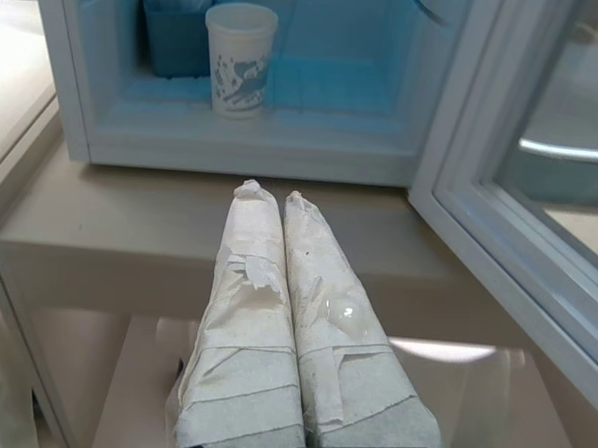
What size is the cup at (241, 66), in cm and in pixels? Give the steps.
Physical size ≈ 11.4 cm
Edges: (241, 3), (241, 117)
Size in the image = 117 - 3 = 114 px
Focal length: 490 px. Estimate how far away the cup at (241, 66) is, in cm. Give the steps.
Distance = focal length · physical size / size in the image = 490 · 11.4 / 114 = 49.0 cm
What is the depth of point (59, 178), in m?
0.524
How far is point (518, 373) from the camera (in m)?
0.994
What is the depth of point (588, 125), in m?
0.360
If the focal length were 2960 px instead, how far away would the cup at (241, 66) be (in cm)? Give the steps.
Distance = focal length · physical size / size in the image = 2960 · 11.4 / 114 = 296.0 cm
